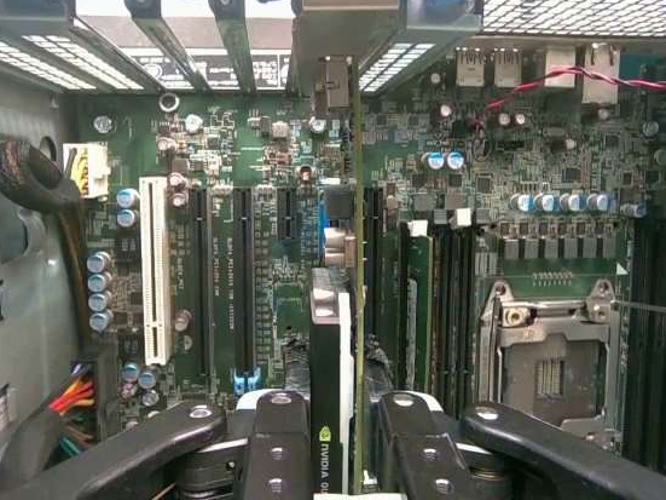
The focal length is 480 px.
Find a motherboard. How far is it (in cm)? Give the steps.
Location: (505, 210)
Edges: (87, 233), (633, 258)
Span in pixels = √((633 − 87)² + (258 − 233)²) = 547 px
Physical span ≈ 27.4 cm
Depth = focal length × physical span / span in pixels = 480 × 27.4 / 547 = 24.0 cm
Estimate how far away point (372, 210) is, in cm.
22.7
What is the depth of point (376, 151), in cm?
23.1
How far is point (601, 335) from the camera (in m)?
0.243
